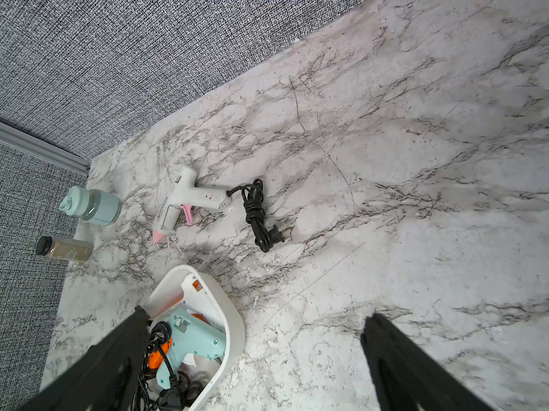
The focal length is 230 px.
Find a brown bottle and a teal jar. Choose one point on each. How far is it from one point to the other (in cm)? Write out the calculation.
Brown bottle: at (58, 247), depth ≈ 54.2 cm
Teal jar: at (92, 204), depth ≈ 55.2 cm
Gap across the image ≈ 12.0 cm
Depth gap = 55.2 − 54.2 = 1.0 cm
Distance = √(gap across the image² + depth gap²) = √(12.0² + 1.0²) = 12.0 cm
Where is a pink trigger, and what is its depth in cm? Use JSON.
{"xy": [186, 207], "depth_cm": 45.7}
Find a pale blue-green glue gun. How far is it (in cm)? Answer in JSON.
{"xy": [198, 338], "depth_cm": 33.6}
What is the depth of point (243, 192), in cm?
40.3
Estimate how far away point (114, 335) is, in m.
0.080
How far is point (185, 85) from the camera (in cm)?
57.8
